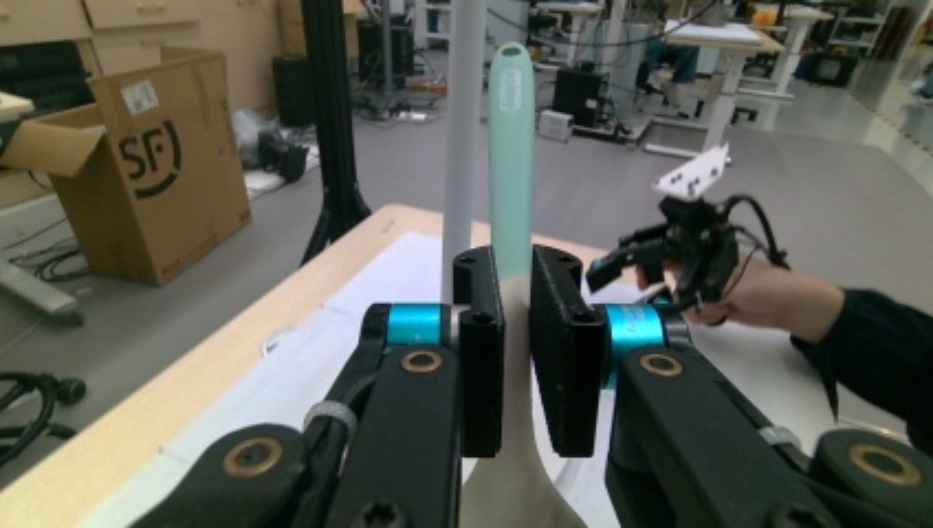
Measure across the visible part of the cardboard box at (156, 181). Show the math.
True span ≈ 65.3 cm
Edge pixels: (92, 79), (203, 254)
Span in the image = √((203 − 92)² + (254 − 79)²) = 207 px
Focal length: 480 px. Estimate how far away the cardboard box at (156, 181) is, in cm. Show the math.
Depth = focal length × true span / span in the image = 480 × 65.3 / 207 = 151.4 cm
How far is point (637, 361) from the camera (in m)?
0.07
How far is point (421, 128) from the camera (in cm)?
320.2
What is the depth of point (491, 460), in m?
0.08
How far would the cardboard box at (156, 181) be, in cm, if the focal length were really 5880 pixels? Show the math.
Depth = focal length × true span / span in the image = 5880 × 65.3 / 207 = 1854.9 cm
